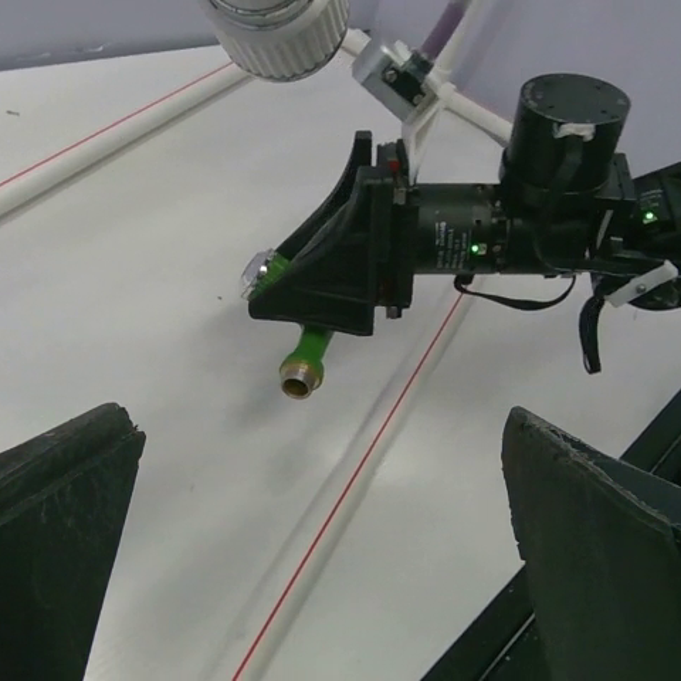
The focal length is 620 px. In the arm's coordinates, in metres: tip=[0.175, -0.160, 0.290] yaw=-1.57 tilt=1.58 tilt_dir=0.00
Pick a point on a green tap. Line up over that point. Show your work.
Green tap: pixel (305, 355)
Spot straight below the gripper: (186, 669)
Offset right in the image: about 0.035 m
Offset up in the image: about 0.152 m
Image right, in the arm's axes = (cos(yaw), sin(yaw)) = (cos(-1.57), sin(-1.57)) = (0.001, -1.000)
Image up, in the arm's axes = (-sin(yaw), cos(yaw)) = (1.000, 0.001)
Move = offset right * image right + offset up * image up = 0.035 * (0.001, -1.000) + 0.152 * (1.000, 0.001) = (0.152, -0.035) m
Goal = tip + move = (0.175, -0.160) + (0.152, -0.035) = (0.327, -0.195) m
Length of the move = sqrt(0.152^2 + (-0.035)^2) = 0.156 m
Lined up before the move (within 0.02 m)? 0.156 >= 0.02, so no
